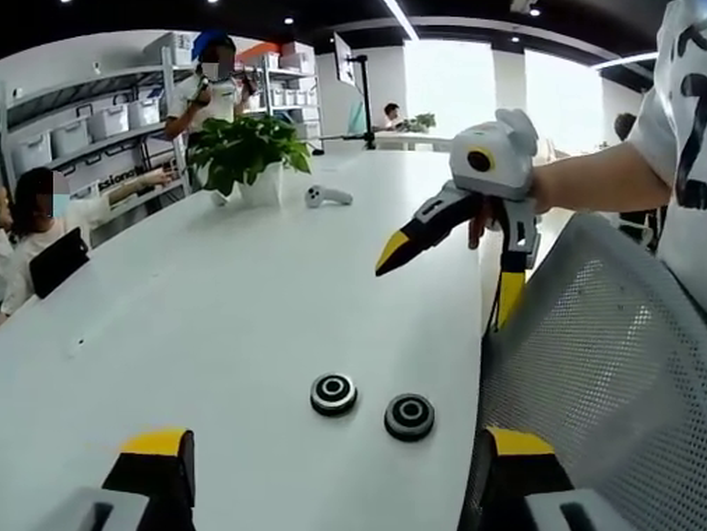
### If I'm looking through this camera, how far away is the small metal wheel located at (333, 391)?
approx. 26.0 cm

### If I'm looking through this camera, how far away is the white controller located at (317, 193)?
approx. 75.7 cm

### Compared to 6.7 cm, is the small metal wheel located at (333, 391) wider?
no

